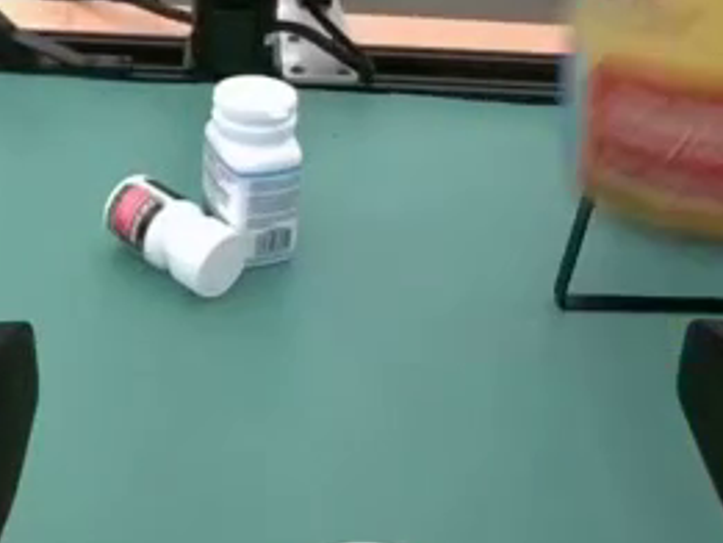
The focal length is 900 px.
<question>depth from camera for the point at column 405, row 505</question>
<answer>0.333 metres</answer>
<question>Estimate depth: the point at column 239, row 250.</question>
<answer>0.408 metres</answer>
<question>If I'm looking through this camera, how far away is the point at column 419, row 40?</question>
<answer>0.654 metres</answer>
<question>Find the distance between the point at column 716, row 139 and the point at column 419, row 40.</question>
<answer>0.498 metres</answer>
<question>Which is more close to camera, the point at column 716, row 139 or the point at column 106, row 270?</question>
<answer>the point at column 716, row 139</answer>
